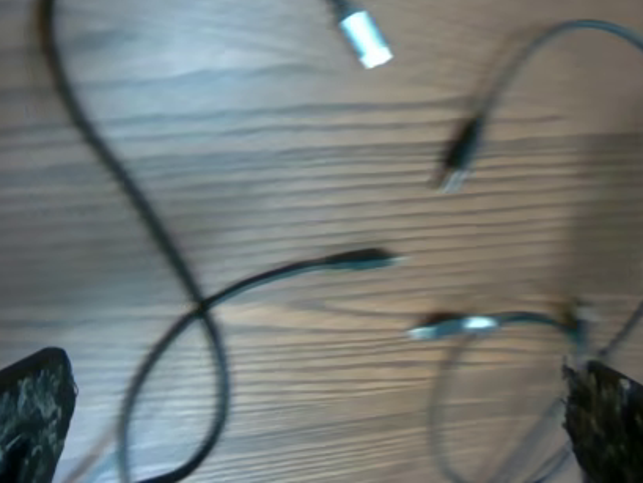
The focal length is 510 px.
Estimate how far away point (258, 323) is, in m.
0.257
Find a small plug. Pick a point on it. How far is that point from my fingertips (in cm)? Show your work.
Where the fingertips would meet: pixel (322, 381), depth ~ 9.5 cm
Small plug: pixel (453, 173), depth ~ 29.1 cm
Ahead = object depth - fingertip depth = 29.1 - 9.5 = 19.6 cm
Right of the fingertips ~ 7.3 cm
Down from the fingertips ~ -4.9 cm
Total distance = sqrt(ahead**2 + right**2 + down**2) = sqrt(19.6**2 + 7.3**2 + (-4.9)**2) = 21.5 cm
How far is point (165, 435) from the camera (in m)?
0.247
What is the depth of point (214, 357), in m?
0.250
